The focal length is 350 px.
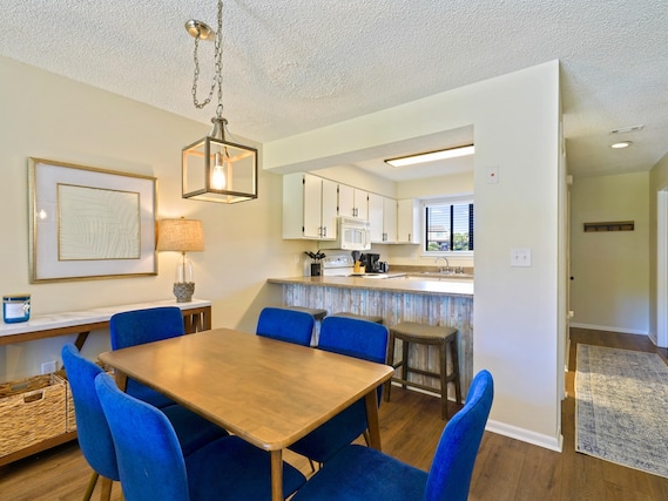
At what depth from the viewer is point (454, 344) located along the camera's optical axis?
8.94 feet

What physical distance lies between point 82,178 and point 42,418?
1.56m

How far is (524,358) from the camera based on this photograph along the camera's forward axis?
2292 millimetres

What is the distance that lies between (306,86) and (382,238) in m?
3.29

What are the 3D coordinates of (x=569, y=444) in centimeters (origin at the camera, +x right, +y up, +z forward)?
(150, -123, 226)

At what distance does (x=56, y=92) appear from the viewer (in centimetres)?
236

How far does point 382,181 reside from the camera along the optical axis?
555 centimetres

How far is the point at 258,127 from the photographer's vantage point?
3.35m

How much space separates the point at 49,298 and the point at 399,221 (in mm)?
4768

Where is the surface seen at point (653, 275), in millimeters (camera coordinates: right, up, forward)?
(4267, -330, 4777)

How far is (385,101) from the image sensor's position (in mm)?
2777

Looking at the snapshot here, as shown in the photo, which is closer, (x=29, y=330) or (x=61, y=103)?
(x=29, y=330)

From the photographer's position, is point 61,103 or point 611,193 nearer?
point 61,103

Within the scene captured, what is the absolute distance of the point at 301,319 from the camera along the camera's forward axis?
2113 millimetres

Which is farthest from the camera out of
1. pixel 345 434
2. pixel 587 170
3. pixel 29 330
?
pixel 587 170

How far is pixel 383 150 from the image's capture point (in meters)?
3.12

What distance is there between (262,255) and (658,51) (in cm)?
342

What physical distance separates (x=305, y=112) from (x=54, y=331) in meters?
2.39

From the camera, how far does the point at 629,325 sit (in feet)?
16.9

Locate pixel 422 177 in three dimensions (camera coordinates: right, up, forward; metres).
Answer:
(1.40, 1.16, 5.62)

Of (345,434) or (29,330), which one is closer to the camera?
(345,434)

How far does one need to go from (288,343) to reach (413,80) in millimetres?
1950

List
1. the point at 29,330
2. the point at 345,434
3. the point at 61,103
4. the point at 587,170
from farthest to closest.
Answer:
the point at 587,170
the point at 61,103
the point at 29,330
the point at 345,434
